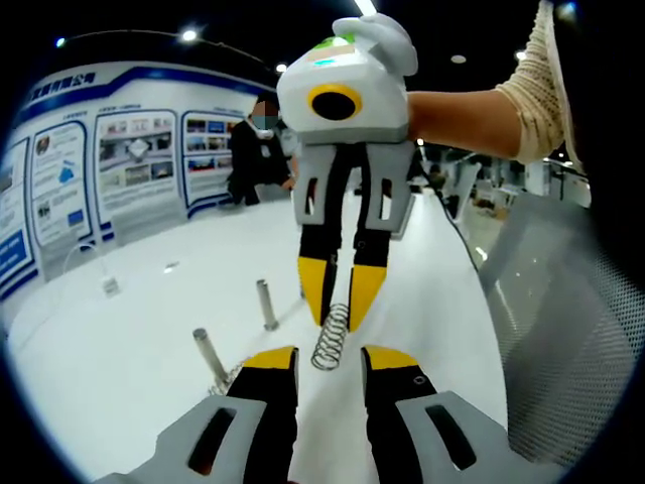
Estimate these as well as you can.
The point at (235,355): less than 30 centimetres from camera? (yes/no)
Yes.

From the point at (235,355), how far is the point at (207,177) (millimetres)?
About 2392 millimetres.

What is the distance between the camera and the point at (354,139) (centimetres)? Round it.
About 13 centimetres.

